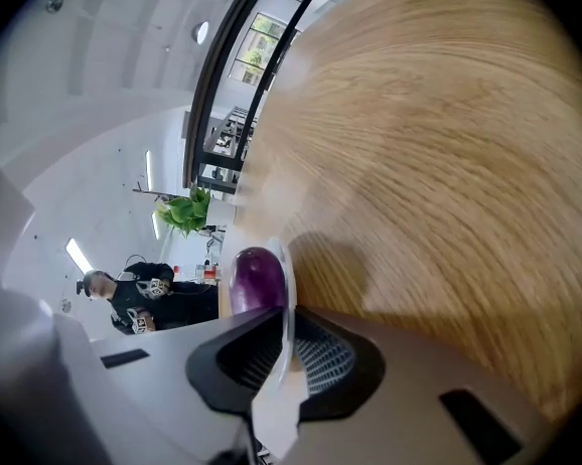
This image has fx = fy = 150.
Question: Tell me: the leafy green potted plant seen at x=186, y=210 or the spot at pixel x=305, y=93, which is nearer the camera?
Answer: spot at pixel x=305, y=93

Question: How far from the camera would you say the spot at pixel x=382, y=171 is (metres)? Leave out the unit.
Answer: 0.07

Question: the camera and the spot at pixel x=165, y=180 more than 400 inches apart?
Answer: no

